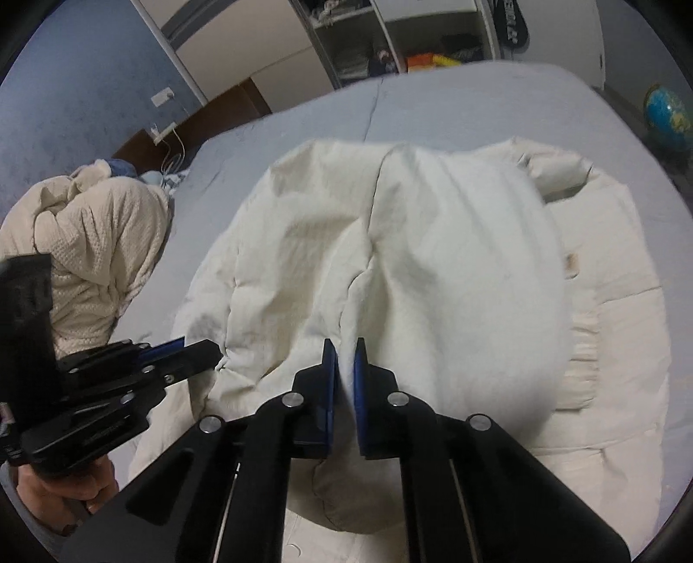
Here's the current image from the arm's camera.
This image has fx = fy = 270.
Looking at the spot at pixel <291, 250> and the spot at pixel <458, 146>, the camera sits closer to the spot at pixel <291, 250>.
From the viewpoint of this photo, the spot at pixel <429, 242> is 15cm away.
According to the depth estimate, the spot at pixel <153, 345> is 39cm from the camera.
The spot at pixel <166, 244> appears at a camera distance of 64cm.
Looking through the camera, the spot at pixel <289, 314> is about 16cm away.
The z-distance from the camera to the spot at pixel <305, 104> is 80cm.
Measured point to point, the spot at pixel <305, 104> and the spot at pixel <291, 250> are 90cm apart.
